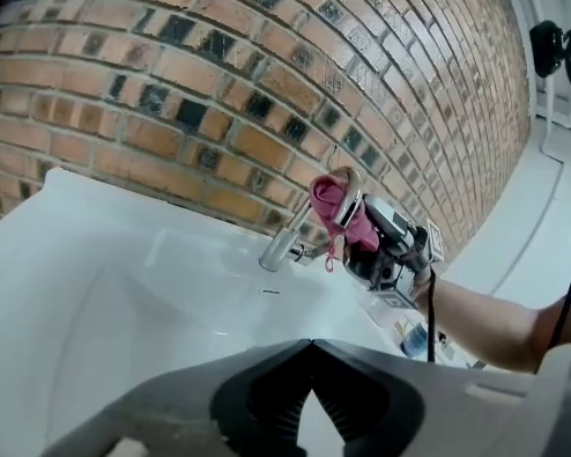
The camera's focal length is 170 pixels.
Give a pixel on a faucet, and its distance along the optical axis in centimeters.
(283, 245), 35.9 cm
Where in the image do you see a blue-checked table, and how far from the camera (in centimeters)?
I don't see the blue-checked table anywhere in the frame.
What depth does the camera see the cloth at? Use a full sentence.
The camera sees the cloth at a depth of 23.3 cm.
